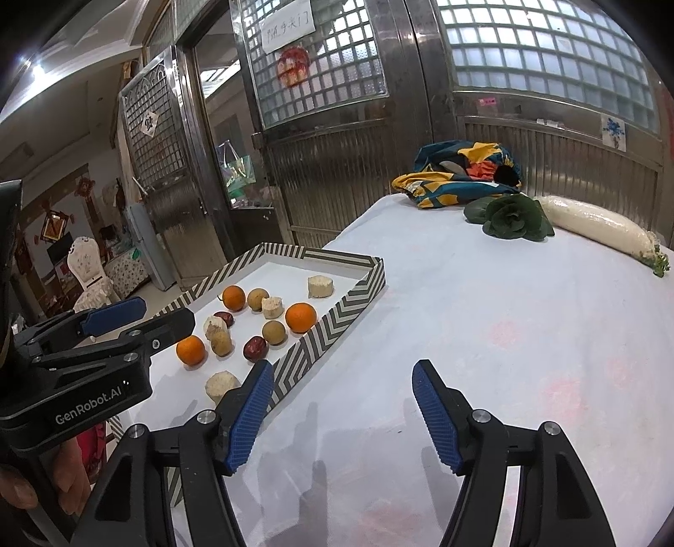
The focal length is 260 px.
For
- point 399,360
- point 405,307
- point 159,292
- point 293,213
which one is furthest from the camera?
point 159,292

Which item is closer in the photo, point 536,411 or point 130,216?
point 536,411

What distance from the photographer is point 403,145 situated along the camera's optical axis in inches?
26.60

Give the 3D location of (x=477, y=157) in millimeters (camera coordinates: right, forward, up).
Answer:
(336, 497, 344)

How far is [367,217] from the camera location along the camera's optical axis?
560 millimetres

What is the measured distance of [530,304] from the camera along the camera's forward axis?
0.236m

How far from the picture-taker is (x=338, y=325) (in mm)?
248

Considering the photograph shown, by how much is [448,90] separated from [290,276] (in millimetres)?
646

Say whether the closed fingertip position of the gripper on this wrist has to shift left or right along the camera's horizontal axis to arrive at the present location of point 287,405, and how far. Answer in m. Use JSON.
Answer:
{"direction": "left", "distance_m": 0.044}

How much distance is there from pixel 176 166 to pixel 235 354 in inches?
76.00

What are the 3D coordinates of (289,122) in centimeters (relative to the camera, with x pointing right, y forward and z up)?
(-20.0, 85.7, 71.2)

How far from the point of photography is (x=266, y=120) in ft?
3.063

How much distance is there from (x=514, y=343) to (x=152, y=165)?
2376 millimetres

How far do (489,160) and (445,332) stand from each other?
49.8 cm

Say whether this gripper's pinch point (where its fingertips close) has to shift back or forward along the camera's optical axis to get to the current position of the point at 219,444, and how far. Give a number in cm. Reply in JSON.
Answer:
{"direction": "back", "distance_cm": 6.6}

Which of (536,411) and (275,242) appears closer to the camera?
(536,411)

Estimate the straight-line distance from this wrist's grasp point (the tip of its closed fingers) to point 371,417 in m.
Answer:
0.076

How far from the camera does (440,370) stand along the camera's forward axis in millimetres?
201

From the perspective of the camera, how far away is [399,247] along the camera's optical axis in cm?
39.3

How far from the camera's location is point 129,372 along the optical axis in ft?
0.244

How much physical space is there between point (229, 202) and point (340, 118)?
1.339 metres

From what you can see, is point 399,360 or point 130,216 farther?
point 130,216

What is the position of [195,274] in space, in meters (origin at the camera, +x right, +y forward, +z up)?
(-1.318, 2.114, 0.226)

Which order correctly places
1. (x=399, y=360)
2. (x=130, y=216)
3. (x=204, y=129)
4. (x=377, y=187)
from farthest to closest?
1. (x=130, y=216)
2. (x=204, y=129)
3. (x=377, y=187)
4. (x=399, y=360)

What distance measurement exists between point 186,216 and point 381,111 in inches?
68.74

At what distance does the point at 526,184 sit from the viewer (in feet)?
1.678

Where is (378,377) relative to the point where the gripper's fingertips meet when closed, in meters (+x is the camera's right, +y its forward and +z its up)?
(0.032, 0.080, -0.029)
